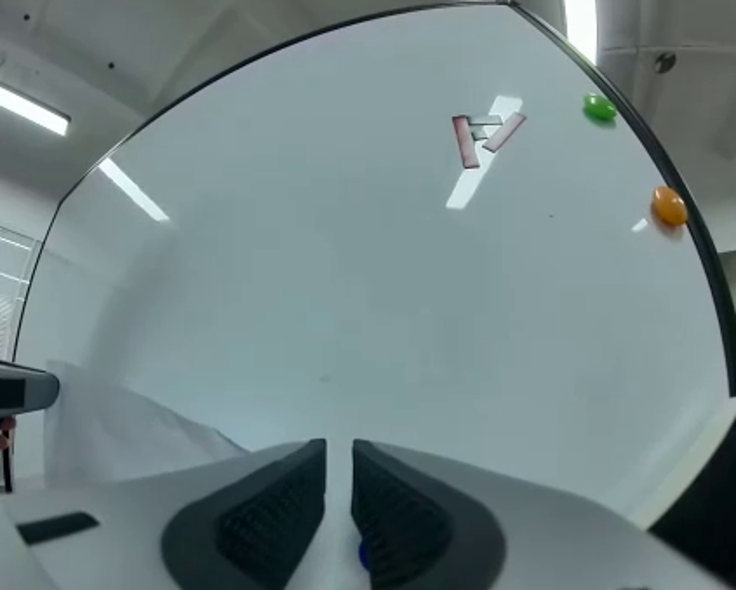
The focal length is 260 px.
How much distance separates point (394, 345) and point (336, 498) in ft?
0.297

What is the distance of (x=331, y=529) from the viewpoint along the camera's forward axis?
11.2 cm

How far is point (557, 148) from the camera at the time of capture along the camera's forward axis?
16.0cm

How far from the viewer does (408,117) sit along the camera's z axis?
0.198 m

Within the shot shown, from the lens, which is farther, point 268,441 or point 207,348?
point 207,348

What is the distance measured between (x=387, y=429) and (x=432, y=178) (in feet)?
0.521

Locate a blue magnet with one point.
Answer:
[362,554]

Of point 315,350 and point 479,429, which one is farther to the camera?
point 315,350

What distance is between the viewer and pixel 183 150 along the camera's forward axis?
28.2cm

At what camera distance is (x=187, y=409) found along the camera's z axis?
15.5 centimetres

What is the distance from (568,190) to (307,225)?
0.179 meters

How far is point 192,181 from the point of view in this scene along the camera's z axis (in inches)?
9.65

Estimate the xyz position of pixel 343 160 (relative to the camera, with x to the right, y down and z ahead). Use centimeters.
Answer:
(-1.8, -10.6, 19.6)

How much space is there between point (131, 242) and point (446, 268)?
1.140 ft

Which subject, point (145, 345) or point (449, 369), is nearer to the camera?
point (449, 369)

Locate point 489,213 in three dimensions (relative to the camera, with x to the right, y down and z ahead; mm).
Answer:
(76, -51, 155)

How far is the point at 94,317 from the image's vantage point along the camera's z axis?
8.82 inches

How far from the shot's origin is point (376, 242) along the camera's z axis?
0.164 metres
